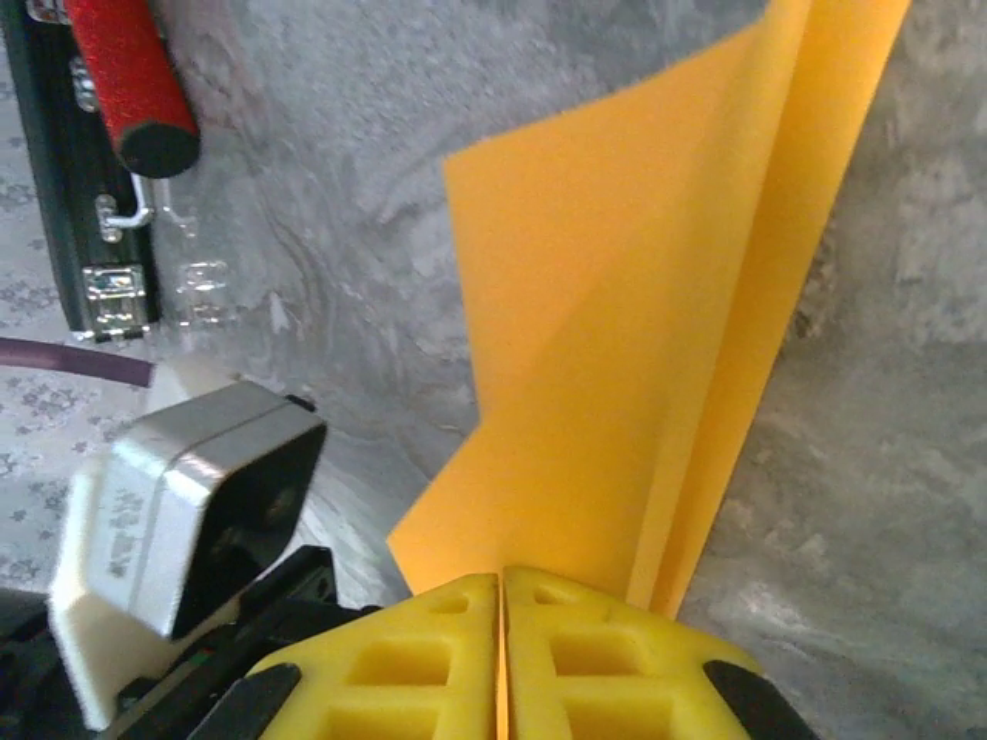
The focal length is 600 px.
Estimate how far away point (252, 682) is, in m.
0.06
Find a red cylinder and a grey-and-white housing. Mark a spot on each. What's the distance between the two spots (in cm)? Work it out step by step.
Red cylinder: at (131, 77), depth ≈ 29.9 cm
Grey-and-white housing: at (185, 494), depth ≈ 10.5 cm
Offset in the image plane ≈ 21.1 cm
Depth offset = 29.9 − 10.5 = 19.4 cm
Total distance = √(offset in the image plane² + depth offset²) = √(21.1² + 19.4²) = 28.7 cm
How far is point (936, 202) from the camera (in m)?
0.06
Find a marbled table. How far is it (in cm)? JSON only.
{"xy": [879, 463], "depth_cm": 7.4}
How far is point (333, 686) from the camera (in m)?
0.06
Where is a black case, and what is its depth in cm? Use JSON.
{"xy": [54, 201], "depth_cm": 44.6}
